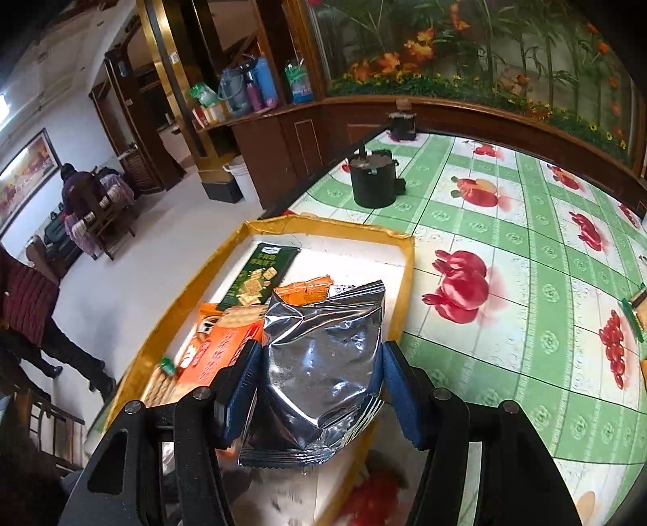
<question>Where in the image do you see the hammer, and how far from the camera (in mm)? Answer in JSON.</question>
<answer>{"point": null, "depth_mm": null}</answer>
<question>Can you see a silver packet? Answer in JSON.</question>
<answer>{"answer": true}</answer>
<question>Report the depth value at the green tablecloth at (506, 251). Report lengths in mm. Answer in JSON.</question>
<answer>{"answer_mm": 214}</answer>
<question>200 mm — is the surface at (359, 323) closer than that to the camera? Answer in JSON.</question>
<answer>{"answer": true}</answer>
